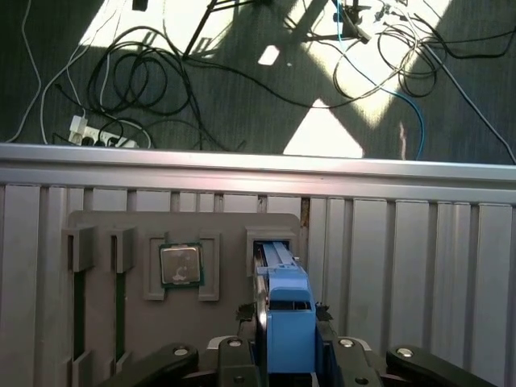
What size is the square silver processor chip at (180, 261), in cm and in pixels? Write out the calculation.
True size ≈ 3.5 cm
Endpoints: (180, 244), (180, 285)
Size in pixels = 285 - 244 = 41 px
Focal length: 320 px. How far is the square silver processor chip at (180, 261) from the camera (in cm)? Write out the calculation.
Depth = focal length · true size / size in pixels = 320 · 3.5 / 41 = 27.3 cm
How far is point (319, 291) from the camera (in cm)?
29.3
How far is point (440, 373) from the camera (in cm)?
9.6
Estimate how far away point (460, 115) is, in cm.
111.9
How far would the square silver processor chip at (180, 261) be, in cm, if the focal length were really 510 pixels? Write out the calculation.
Depth = focal length · true size / size in pixels = 510 · 3.5 / 41 = 43.5 cm
